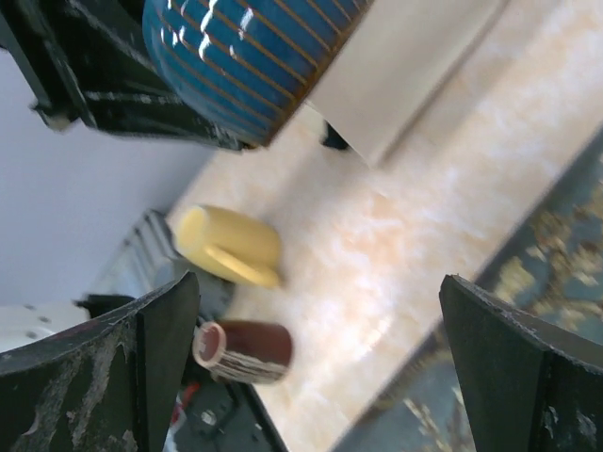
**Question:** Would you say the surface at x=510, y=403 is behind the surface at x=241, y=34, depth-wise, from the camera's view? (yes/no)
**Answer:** no

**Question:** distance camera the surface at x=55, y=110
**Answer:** 8.3 in

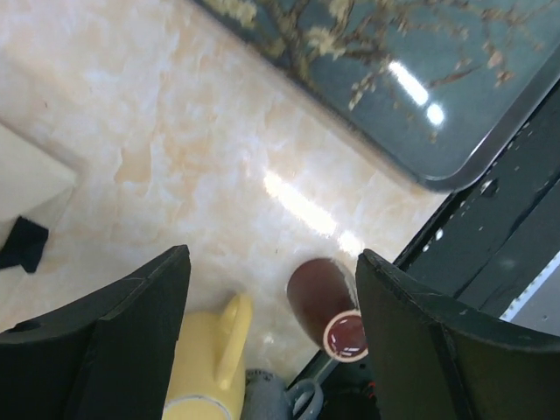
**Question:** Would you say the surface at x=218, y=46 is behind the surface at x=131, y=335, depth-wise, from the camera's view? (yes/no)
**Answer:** yes

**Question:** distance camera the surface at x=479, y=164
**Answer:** 13.6 in

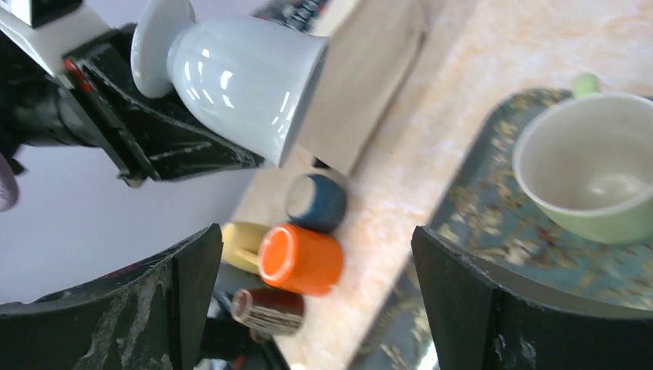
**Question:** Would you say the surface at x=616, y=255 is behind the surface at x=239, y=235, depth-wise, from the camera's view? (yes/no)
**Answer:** no

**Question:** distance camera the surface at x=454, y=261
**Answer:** 4.1 in

